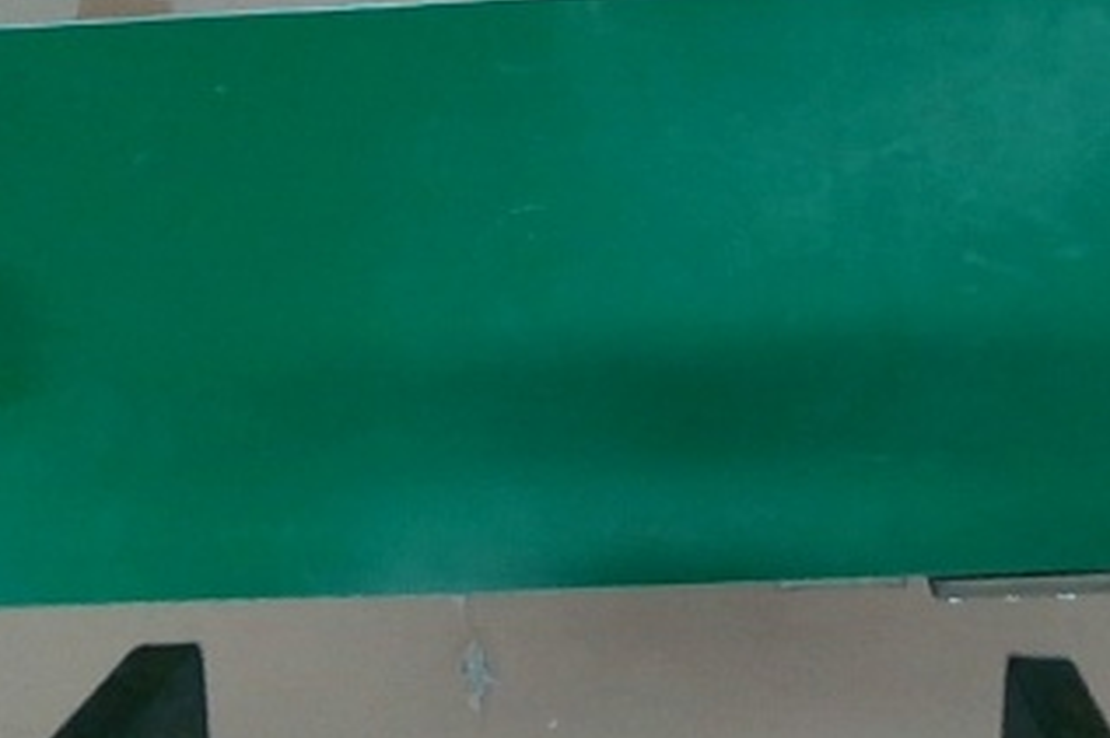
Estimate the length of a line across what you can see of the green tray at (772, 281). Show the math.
Real size ≈ 14.5 cm
Opposite edges: (393, 7), (411, 588)
Apparent size = sqrt((411 - 393)^2 + (588 - 7)^2) = 581 px
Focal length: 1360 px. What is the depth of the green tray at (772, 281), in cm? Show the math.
Depth = focal length * real size / apparent size = 1360 * 14.5 / 581 = 33.9 cm
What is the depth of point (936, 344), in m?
0.33
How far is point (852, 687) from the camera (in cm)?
41.3
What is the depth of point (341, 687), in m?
0.42
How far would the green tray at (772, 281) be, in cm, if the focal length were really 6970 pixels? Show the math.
Depth = focal length * real size / apparent size = 6970 * 14.5 / 581 = 174.0 cm
